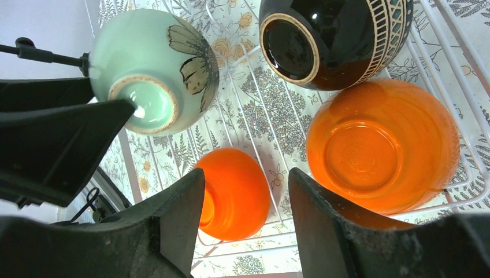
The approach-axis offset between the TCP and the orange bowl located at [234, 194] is 4.2 cm.
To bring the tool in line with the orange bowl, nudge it left.
